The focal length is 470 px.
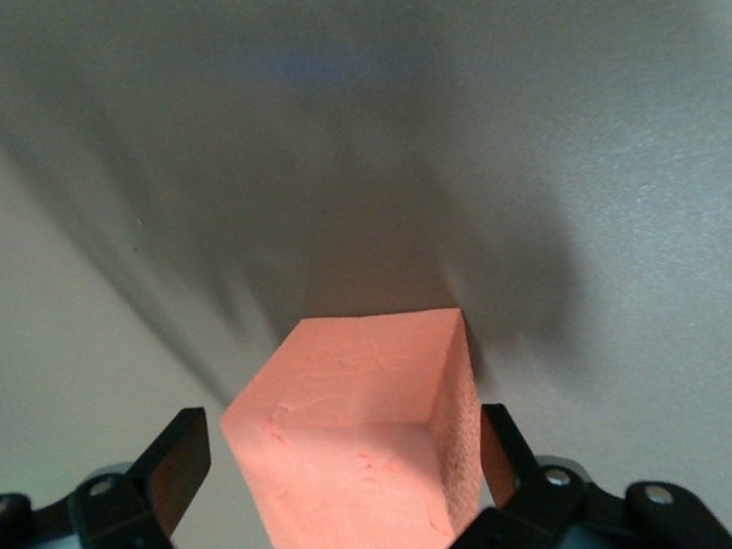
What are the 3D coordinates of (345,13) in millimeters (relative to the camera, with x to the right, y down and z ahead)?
(-6, -81, 143)

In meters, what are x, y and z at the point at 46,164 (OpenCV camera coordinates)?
(-0.136, -0.047, 0.200)

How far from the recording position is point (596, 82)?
130 millimetres

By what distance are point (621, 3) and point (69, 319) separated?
0.849 ft

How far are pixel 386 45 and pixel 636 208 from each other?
0.300 ft

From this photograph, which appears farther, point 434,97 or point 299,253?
point 299,253

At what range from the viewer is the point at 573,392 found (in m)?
0.17

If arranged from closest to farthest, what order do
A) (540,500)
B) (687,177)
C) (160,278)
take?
(540,500), (687,177), (160,278)

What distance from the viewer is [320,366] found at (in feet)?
0.52

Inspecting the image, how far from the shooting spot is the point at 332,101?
0.507ft

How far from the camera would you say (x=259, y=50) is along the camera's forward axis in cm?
15.5

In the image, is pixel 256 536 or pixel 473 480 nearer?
pixel 473 480

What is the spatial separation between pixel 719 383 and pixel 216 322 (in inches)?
7.51

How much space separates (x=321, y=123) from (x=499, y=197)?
0.212ft

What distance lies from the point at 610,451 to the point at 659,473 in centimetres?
1.9

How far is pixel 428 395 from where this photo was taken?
0.13 meters

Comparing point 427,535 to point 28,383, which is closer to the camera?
point 427,535

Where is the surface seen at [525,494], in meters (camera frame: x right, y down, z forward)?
(0.034, 0.047, 0.100)

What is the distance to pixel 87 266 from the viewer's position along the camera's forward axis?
0.21m

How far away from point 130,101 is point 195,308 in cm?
8.6

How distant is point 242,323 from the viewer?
200 millimetres

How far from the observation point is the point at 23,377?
260 millimetres

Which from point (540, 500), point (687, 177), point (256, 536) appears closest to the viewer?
point (540, 500)
